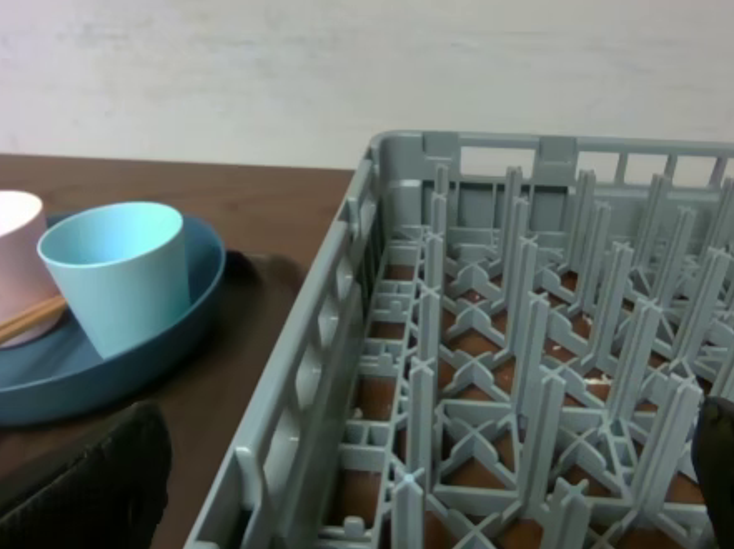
remaining stroke from the jaw tips to the plate at (42, 381) ... 14.3 centimetres.
the plate at (42, 381) left/right of gripper ... Left.
sideways move to the pegged grey rack at (493, 440) ... Right: 3.8 centimetres.
tool tip to the light blue cup at (109, 285) ... 25.2 centimetres.
